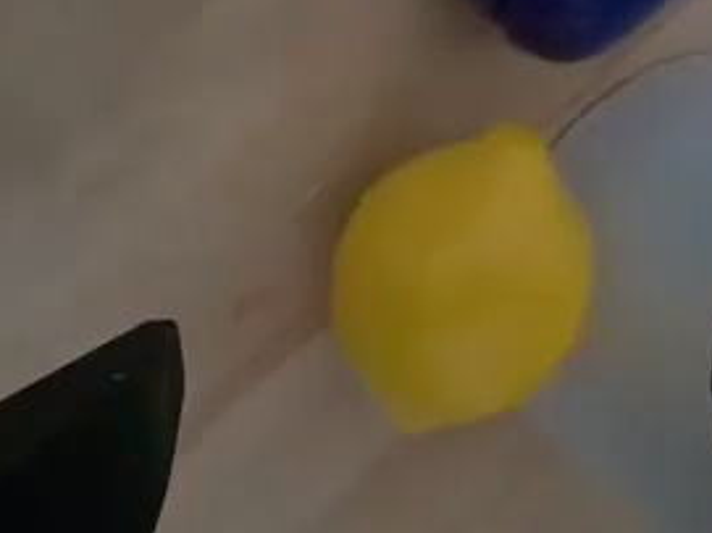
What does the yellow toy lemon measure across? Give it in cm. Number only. 5
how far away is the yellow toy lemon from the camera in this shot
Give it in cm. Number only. 13
